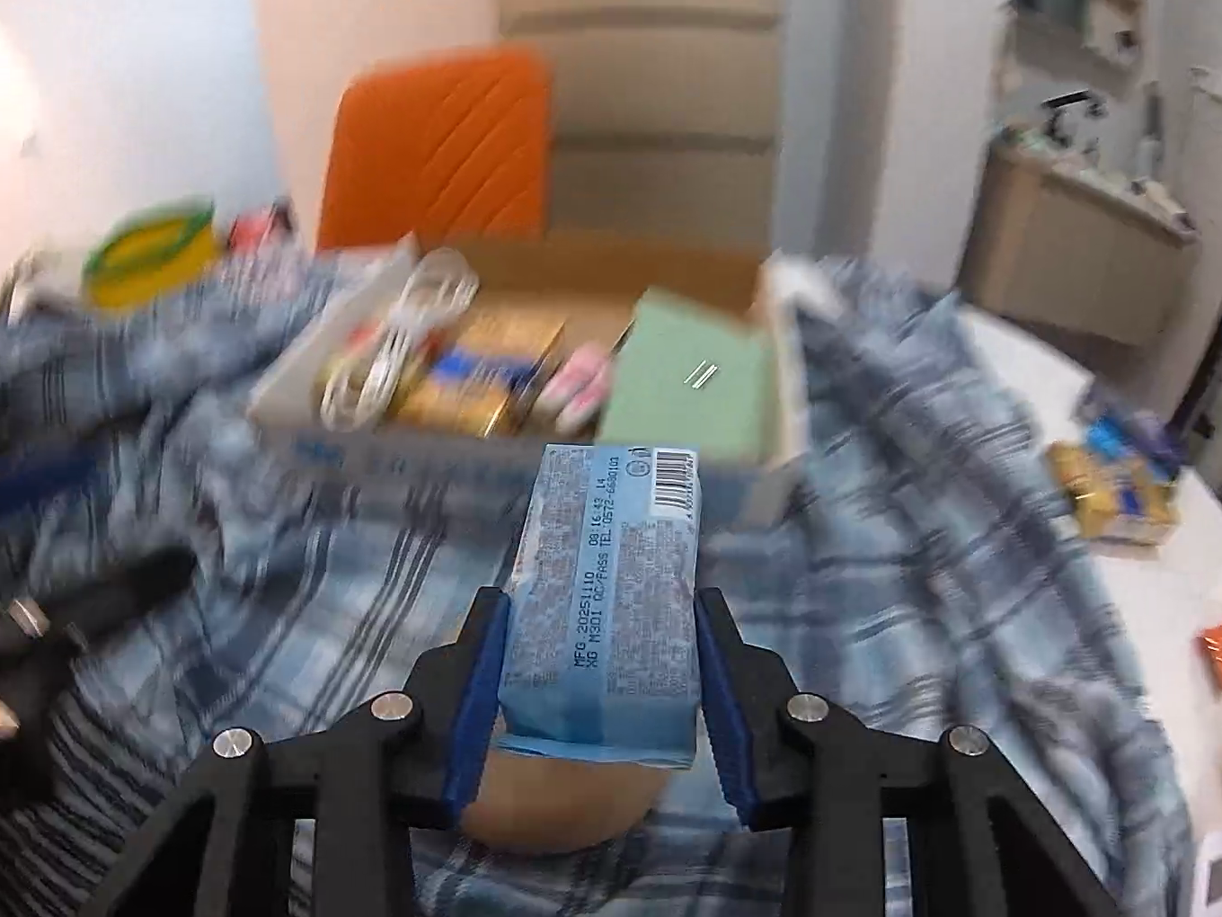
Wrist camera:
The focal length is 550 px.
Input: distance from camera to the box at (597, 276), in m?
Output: 0.333
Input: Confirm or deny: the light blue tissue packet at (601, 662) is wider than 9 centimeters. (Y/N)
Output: N
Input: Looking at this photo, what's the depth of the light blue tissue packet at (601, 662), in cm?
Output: 10.1
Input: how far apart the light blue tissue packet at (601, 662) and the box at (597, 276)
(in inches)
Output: 10.9
